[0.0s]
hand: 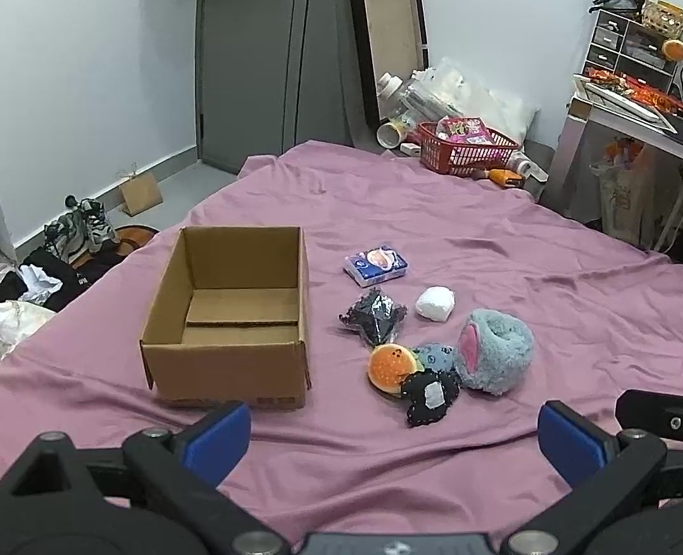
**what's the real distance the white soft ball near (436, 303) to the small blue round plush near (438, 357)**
Estimated: 0.08 metres.

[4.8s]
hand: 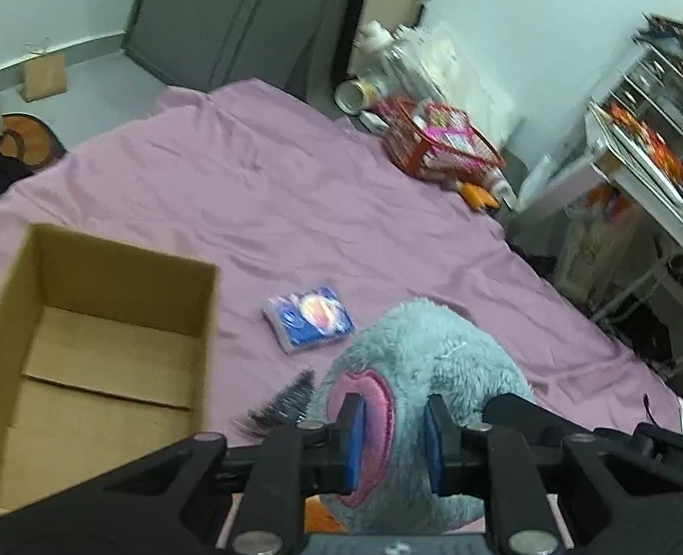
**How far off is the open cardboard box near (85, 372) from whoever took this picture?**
It's about 0.32 metres away.

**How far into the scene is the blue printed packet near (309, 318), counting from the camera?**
I'd estimate 0.42 metres.

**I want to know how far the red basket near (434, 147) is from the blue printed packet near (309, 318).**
My estimate is 0.38 metres.

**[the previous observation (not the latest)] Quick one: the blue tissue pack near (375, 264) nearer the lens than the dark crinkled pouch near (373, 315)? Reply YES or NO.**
NO.

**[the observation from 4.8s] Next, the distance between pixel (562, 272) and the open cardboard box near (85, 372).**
Just about 0.95 metres.

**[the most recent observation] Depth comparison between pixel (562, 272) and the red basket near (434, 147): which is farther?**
The farther one is pixel (562, 272).

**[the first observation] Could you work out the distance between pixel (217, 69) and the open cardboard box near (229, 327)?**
Straight line: 1.43 metres.

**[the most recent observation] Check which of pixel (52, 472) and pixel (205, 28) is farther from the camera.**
Pixel (205, 28), I'd say.

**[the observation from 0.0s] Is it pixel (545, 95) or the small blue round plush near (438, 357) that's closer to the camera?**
The nearer one is the small blue round plush near (438, 357).

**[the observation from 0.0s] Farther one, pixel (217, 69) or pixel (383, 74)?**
Looks like pixel (217, 69).

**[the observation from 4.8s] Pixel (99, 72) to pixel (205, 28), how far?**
I get 0.39 metres.

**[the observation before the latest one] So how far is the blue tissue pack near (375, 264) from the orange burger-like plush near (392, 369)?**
It's about 0.20 metres.

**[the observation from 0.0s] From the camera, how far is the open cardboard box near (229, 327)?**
Roughly 0.54 metres.

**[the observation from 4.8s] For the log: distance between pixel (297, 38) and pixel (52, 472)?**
About 1.19 metres apart.

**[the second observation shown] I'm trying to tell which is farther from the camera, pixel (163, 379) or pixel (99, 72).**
Farther: pixel (99, 72)

